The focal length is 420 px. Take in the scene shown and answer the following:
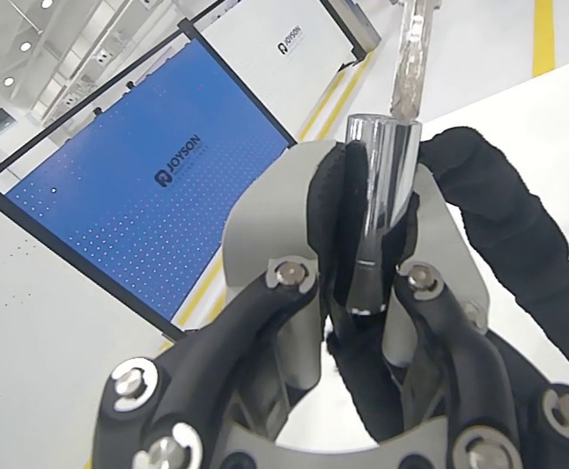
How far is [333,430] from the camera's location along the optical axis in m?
0.389

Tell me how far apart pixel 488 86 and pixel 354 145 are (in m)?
2.136

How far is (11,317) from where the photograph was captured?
1.904m

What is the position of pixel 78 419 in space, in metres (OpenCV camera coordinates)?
(-0.918, 0.823, 2.067)

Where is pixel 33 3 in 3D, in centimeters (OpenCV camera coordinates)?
(-330.8, -299.4, 538.1)

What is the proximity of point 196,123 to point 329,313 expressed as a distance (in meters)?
2.565

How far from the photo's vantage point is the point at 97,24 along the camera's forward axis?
5.670m

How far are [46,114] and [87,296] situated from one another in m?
5.002

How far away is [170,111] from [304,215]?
2.524 metres

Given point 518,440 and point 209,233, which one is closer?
point 518,440

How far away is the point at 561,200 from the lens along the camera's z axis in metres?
0.387

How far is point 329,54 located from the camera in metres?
3.547

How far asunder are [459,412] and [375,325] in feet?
0.141

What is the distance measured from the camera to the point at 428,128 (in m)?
0.660

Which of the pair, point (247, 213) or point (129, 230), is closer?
point (247, 213)

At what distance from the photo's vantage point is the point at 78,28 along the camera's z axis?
5.700 m

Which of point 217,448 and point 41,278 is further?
point 41,278

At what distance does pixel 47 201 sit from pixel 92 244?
27.3cm

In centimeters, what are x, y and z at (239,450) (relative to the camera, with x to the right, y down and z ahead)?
(-0.7, 3.2, 6.8)

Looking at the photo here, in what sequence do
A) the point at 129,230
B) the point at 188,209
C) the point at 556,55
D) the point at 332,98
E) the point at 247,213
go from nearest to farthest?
the point at 247,213 < the point at 556,55 < the point at 129,230 < the point at 188,209 < the point at 332,98

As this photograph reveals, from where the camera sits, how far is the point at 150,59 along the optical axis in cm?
242.0

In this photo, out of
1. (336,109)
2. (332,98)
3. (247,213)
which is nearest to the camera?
(247,213)

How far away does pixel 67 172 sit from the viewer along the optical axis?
2.042 m
